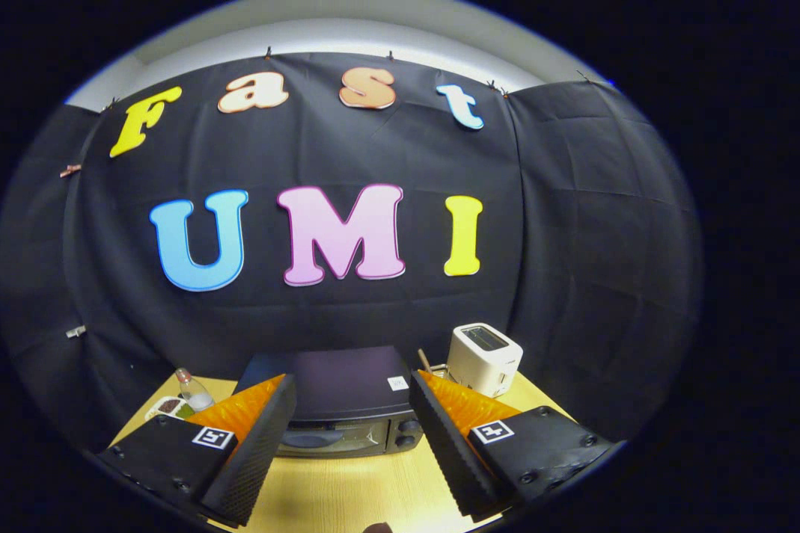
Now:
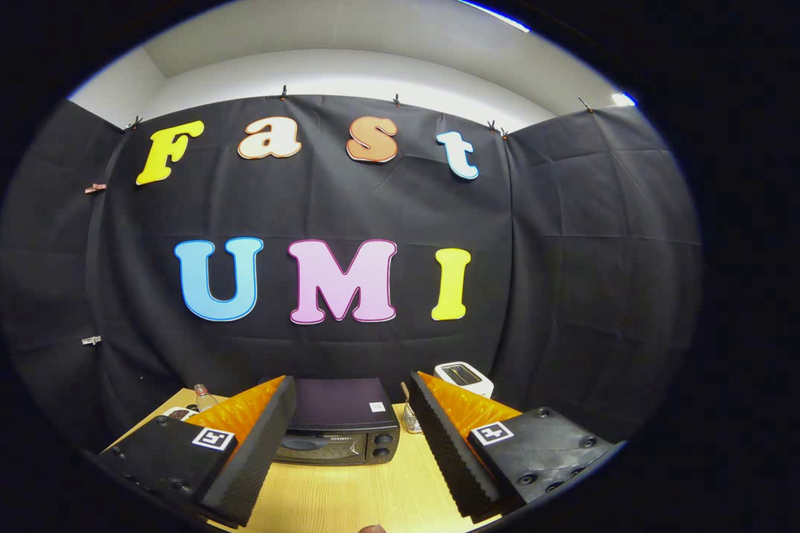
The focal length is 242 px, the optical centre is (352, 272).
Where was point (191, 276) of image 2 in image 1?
[170, 243]
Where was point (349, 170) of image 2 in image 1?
[343, 116]
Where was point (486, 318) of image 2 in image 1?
[501, 274]
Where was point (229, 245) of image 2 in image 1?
[209, 202]
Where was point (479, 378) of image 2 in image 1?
[504, 342]
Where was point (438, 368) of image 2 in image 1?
[457, 330]
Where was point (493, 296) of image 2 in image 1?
[507, 251]
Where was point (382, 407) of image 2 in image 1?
[403, 382]
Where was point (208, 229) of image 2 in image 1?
[186, 187]
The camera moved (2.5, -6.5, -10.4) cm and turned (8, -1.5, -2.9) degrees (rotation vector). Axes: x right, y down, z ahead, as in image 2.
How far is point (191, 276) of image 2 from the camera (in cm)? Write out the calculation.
Same point in image 1: (170, 243)
Lens distortion: too large to triangulate
Depth by eye ≈ 70.6 cm
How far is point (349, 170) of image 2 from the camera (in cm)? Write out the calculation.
Same point in image 1: (343, 116)
Lens distortion: too large to triangulate
Depth by eye ≈ 76.9 cm
